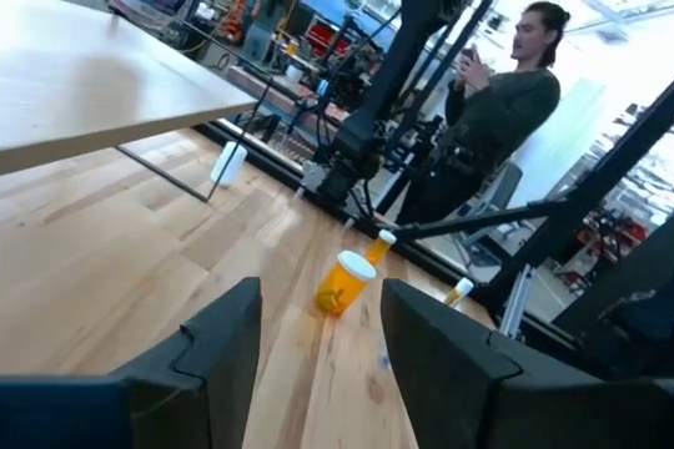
[request] Is the orange bottle at (346, 281) leftward or rightward of the gripper?
[reply] right
[request] Tell me the distance from the camera to the orange bottle at (346, 281). Roughly is fine. Say it as you would aloud.
[reply] forty-four centimetres
